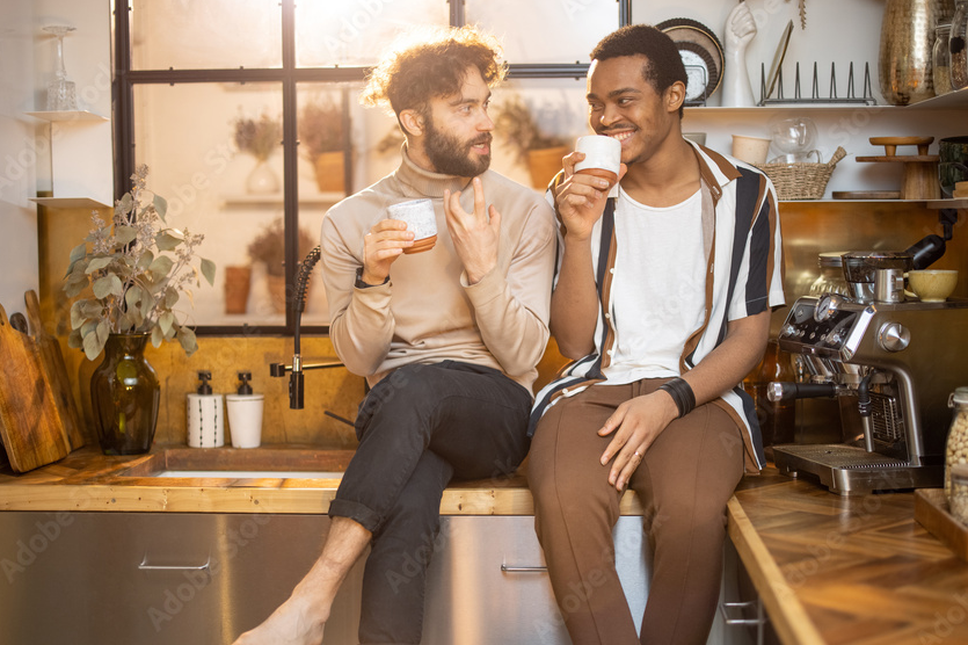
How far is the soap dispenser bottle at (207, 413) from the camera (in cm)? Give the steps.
Edges: (204, 369), (206, 447)
Physical size ≈ 20.9 cm
Apparent size = √((206 − 204)² + (447 − 369)²) = 78 px
Focal length ≈ 1010 px
Depth = focal length × physical size ÷ apparent size = 1010 × 20.9 ÷ 78 = 270.6 cm
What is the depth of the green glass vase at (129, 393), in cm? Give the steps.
Edges: (125, 333), (125, 454)
Physical size ≈ 30.5 cm
Apparent size = 454 − 333 = 121 px
Depth = focal length × physical size ÷ apparent size = 1010 × 30.5 ÷ 121 = 254.6 cm
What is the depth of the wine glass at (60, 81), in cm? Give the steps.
Edges: (57, 24), (60, 111)
Physical size ≈ 22.1 cm
Apparent size = √((60 − 57)² + (111 − 24)²) = 87 px
Depth = focal length × physical size ÷ apparent size = 1010 × 22.1 ÷ 87 = 256.6 cm
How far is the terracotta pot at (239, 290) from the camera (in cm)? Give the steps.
Edges: (238, 265), (235, 314)
Physical size ≈ 13.5 cm
Apparent size = √((238 − 235)² + (314 − 265)²) = 49 px
Depth = focal length × physical size ÷ apparent size = 1010 × 13.5 ÷ 49 = 278.3 cm
